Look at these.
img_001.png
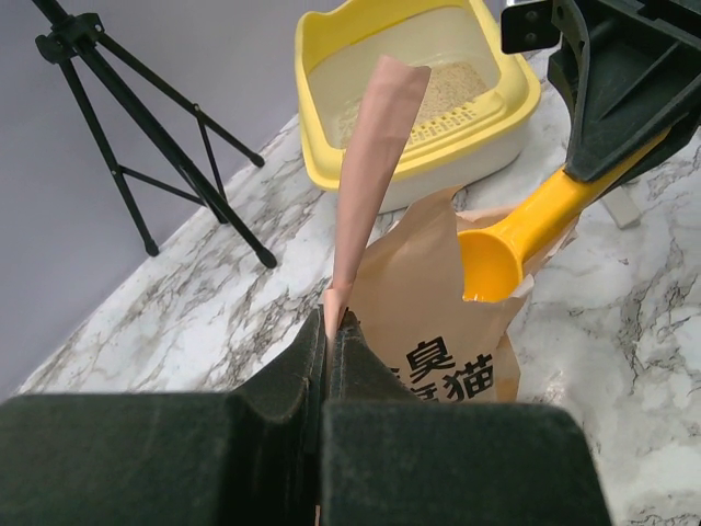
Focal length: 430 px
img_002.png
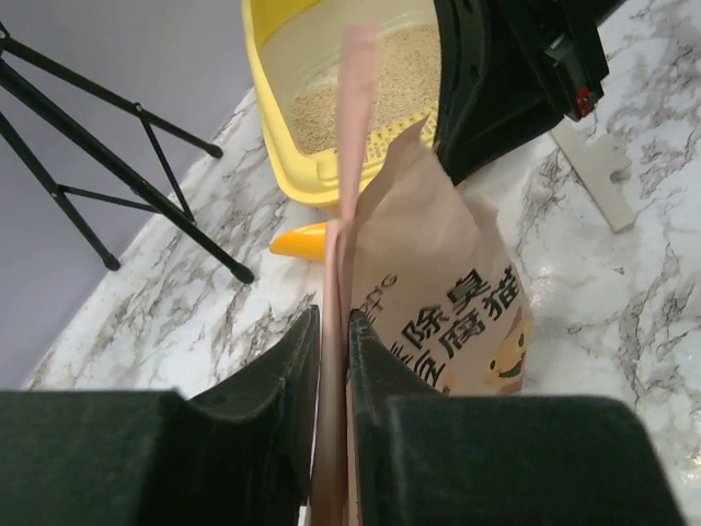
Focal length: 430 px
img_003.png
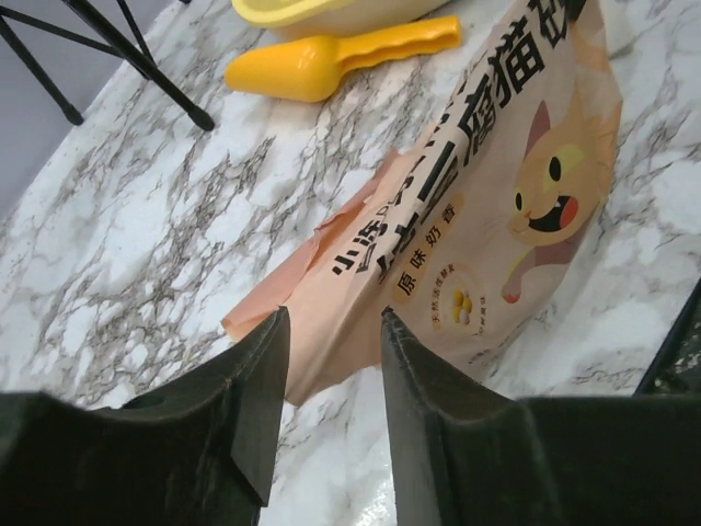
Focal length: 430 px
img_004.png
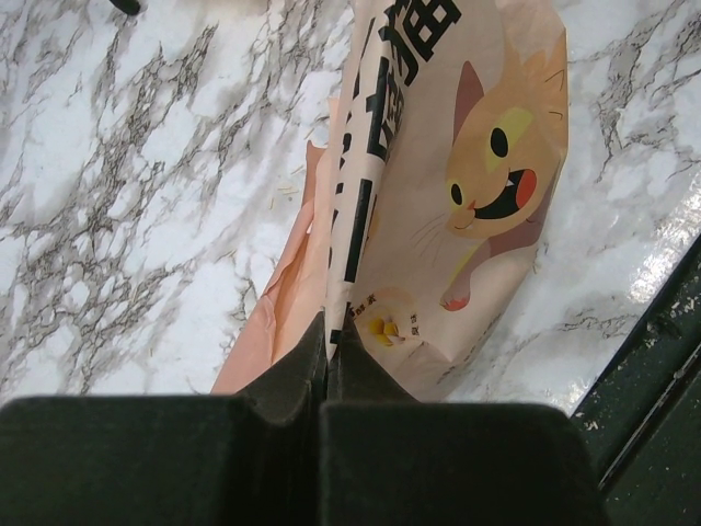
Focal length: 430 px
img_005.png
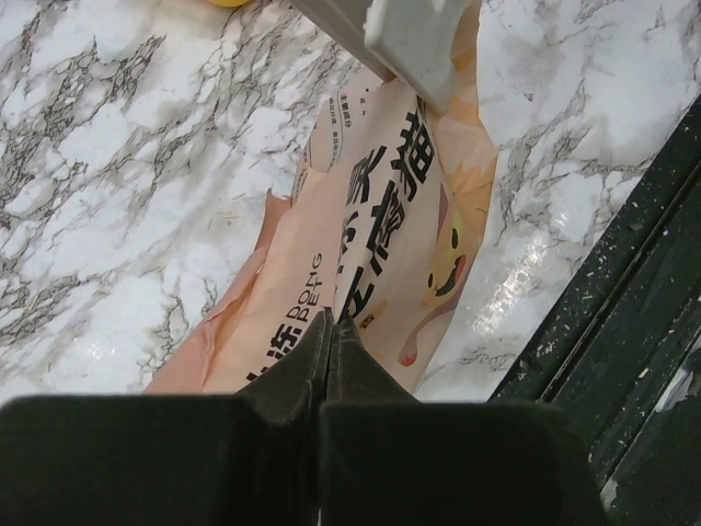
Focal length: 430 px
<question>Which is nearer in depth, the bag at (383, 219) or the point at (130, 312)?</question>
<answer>The bag at (383, 219).</answer>
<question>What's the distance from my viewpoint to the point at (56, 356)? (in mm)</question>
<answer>309 mm.</answer>
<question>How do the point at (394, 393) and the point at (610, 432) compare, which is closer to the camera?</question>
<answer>The point at (394, 393).</answer>
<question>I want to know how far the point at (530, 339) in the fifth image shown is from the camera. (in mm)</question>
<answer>314 mm.</answer>
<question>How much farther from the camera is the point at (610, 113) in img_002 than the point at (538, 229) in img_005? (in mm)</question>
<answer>131 mm.</answer>
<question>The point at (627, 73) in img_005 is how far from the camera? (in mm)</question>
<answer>346 mm.</answer>
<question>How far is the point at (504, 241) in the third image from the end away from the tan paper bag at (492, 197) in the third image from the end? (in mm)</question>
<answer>25 mm.</answer>
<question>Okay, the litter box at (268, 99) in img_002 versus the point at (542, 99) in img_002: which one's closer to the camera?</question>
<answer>The point at (542, 99) in img_002.</answer>
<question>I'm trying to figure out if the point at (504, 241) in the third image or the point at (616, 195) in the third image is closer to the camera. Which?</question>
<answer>The point at (504, 241) in the third image.</answer>
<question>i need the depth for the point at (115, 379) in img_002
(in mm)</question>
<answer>528 mm.</answer>
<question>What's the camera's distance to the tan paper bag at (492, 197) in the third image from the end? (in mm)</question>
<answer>194 mm.</answer>
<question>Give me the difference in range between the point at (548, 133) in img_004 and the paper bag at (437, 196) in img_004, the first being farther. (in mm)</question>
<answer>30 mm.</answer>
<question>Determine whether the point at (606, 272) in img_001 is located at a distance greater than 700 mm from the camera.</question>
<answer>Nope.</answer>
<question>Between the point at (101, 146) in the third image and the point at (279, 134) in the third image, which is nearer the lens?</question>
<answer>The point at (279, 134) in the third image.</answer>
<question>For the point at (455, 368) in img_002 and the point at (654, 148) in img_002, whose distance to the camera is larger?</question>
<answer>The point at (654, 148) in img_002.</answer>
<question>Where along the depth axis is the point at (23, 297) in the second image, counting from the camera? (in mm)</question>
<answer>553 mm.</answer>
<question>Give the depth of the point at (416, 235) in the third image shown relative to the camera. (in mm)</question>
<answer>165 mm.</answer>
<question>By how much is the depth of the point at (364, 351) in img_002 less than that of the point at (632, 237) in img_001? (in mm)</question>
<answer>294 mm.</answer>
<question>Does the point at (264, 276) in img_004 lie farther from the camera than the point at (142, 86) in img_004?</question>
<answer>Nope.</answer>
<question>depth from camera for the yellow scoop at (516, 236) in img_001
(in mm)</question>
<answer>224 mm.</answer>
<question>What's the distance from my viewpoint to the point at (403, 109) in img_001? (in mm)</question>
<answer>114 mm.</answer>
